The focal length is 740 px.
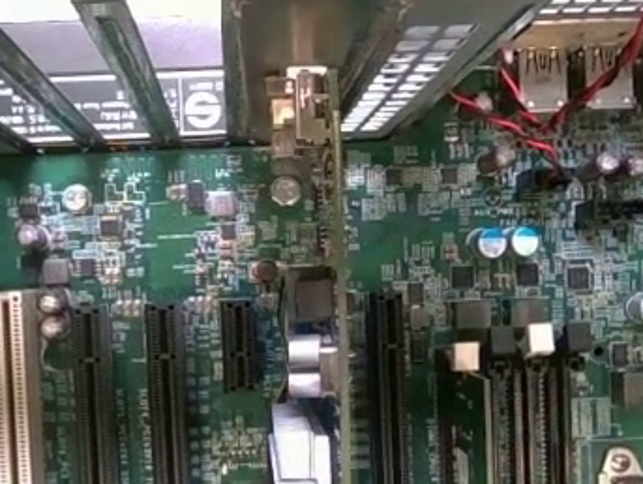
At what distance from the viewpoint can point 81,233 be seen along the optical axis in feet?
0.658

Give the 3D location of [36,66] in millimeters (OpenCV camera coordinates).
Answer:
(-50, -31, 127)

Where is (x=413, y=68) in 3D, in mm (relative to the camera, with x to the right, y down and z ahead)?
(16, -32, 141)

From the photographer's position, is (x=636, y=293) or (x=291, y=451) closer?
(x=291, y=451)

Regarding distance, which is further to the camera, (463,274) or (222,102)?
(463,274)

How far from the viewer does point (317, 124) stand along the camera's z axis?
148mm

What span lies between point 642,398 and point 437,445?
58mm

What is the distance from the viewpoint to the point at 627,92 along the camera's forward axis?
205 millimetres

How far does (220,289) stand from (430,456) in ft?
0.249

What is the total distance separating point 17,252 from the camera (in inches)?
7.81

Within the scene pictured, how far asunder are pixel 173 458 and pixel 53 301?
0.175 ft

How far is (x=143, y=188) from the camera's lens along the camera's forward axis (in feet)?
0.666

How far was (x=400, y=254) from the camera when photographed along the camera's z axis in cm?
21.1

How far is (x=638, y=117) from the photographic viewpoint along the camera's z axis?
0.212 m

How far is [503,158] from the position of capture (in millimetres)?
202

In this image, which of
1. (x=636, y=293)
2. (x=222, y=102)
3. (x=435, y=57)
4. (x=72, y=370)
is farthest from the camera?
(x=636, y=293)

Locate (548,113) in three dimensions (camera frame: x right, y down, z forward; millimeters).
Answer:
(59, -34, 205)

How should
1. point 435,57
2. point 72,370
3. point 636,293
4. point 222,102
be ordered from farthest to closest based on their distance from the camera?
1. point 636,293
2. point 72,370
3. point 222,102
4. point 435,57

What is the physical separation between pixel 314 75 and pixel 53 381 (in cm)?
11.4

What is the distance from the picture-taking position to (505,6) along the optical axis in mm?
113

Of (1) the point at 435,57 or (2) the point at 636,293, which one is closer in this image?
(1) the point at 435,57

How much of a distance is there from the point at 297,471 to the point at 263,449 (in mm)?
65

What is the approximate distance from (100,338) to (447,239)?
10.0 centimetres
